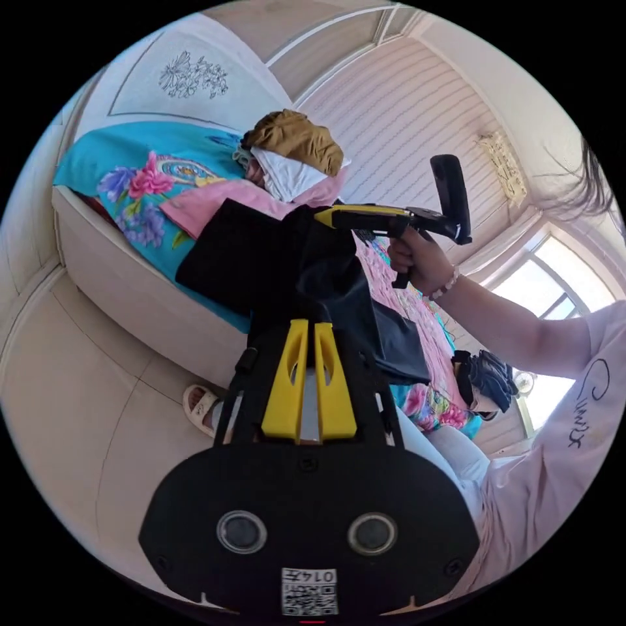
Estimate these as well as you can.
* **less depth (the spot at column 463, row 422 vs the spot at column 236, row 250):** spot at column 236, row 250
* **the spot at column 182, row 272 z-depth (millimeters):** 220
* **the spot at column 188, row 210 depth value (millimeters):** 224
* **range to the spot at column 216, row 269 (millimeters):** 240
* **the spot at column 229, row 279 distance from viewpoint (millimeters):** 249
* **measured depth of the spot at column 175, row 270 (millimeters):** 230
